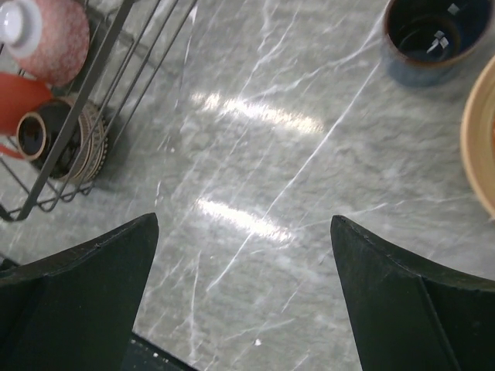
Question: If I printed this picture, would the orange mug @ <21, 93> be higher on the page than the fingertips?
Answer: Yes.

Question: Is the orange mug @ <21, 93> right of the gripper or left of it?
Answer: Should be left.

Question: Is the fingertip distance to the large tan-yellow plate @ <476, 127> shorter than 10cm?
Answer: no

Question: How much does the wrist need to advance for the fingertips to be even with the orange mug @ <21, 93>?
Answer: Roughly 0.241m.

